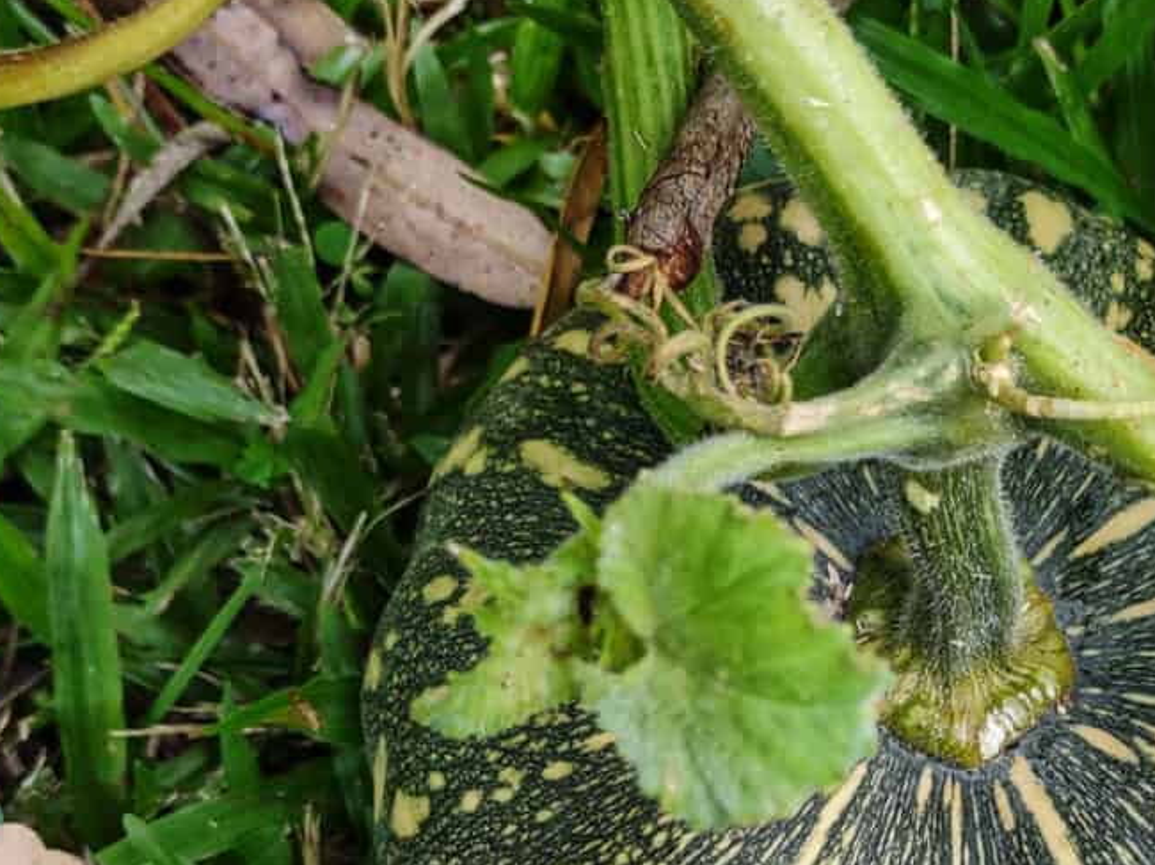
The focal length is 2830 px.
Prompt: Can I get the width of the pumpkin stem in centimeters? Number only.
Response: 3.9

Prompt: Tell me how far into the scene the pumpkin stem sits, measured from the camera. (Unit: centimeters) Number only.
Response: 54.4

Prompt: How far should the jaws open to grab the grass blade at pixel [84, 650] in centimeters? Number only.
Response: 1.5

Prompt: I want to know how far the grass blade at pixel [84, 650] is from the pumpkin stem at pixel [958, 620]. (Unit: centimeters) Number only.
Response: 22.1

Prompt: Work out how long the grass blade at pixel [84, 650] is. (Unit: centimeters) Number only.
Response: 9.5

Prompt: Depth estimate for the grass blade at pixel [84, 650], please. (Unit: centimeters) Number only.
Response: 64.8

